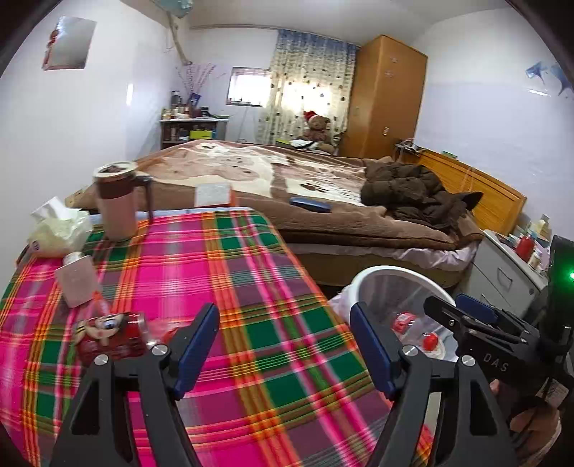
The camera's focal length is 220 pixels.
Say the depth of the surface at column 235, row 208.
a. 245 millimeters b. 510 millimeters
b. 510 millimeters

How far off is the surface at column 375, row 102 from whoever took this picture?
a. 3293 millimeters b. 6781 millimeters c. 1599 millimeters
c. 1599 millimeters

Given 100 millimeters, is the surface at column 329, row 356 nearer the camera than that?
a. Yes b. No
b. No

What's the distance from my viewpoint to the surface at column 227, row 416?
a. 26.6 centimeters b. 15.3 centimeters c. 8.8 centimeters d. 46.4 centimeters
b. 15.3 centimeters

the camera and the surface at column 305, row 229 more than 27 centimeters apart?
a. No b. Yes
b. Yes

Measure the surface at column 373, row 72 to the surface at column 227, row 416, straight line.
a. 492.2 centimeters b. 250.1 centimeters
b. 250.1 centimeters

